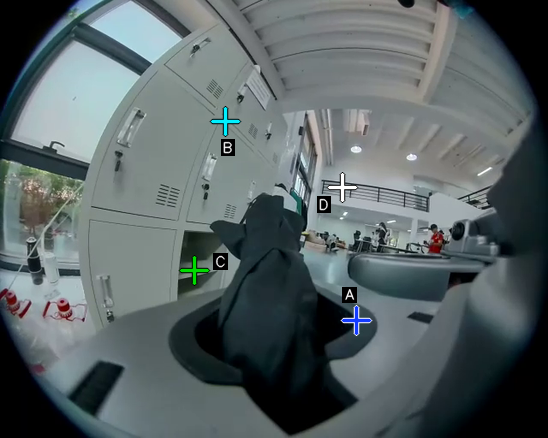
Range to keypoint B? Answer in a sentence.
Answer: The range from the camera to keypoint B is 0.442 meters.
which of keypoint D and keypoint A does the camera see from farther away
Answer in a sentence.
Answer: Between keypoint D and keypoint A, the one lying at greater depth is keypoint D.
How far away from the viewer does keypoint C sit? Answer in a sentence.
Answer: Measured from the camera, keypoint C is 0.514 meters away.
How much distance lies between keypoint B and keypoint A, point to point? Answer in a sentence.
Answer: Between keypoint B and keypoint A, the distance is 0.648 meters.
